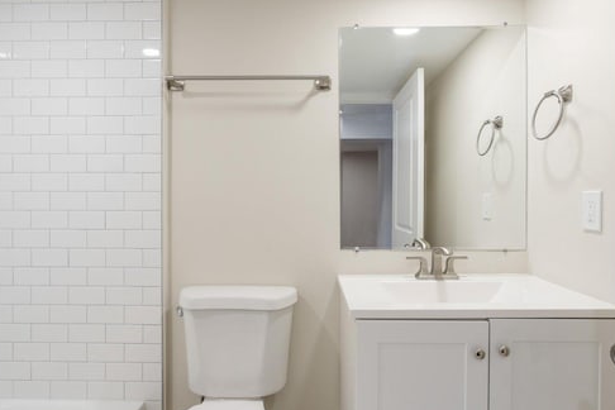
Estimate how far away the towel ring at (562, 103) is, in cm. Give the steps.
Opposite edges: (566, 84), (539, 141)
True span ≈ 22.3 cm
Apparent span = √((566 − 539)² + (141 − 84)²) = 63 px
Focal length ≈ 450 px
Depth = focal length × true span / apparent span = 450 × 22.3 / 63 = 159.3 cm
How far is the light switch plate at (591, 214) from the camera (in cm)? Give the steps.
Opposite edges: (592, 190), (592, 232)
True span ≈ 13.9 cm
Apparent span = 232 − 190 = 42 px
Depth = focal length × true span / apparent span = 450 × 13.9 / 42 = 148.9 cm
